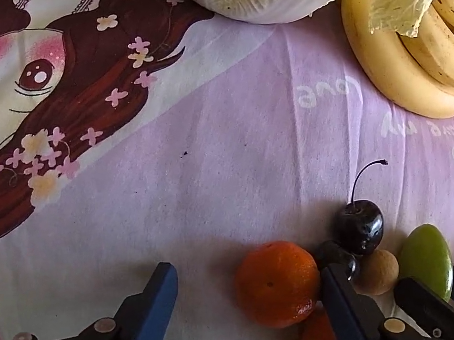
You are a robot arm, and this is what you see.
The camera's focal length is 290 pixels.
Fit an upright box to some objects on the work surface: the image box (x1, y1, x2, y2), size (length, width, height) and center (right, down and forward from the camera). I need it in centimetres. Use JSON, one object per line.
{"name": "dark cherry", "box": [333, 200, 384, 255], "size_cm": [2.6, 2.5, 1.6], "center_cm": [6.7, 2.9, 13.7]}

